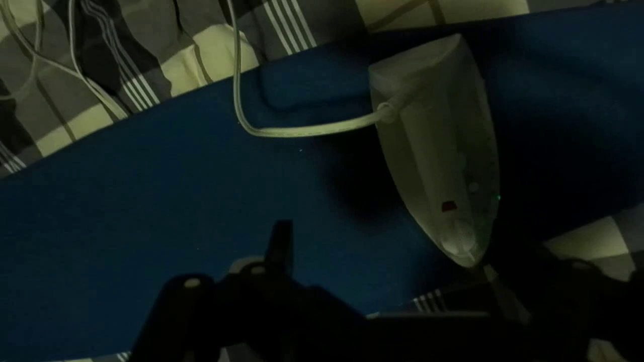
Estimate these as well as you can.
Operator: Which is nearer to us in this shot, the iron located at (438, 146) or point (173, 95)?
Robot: the iron located at (438, 146)
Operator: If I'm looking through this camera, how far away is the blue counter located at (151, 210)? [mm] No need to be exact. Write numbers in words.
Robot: five hundred twenty millimetres
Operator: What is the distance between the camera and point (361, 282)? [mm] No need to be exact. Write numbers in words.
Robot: four hundred eighty-one millimetres
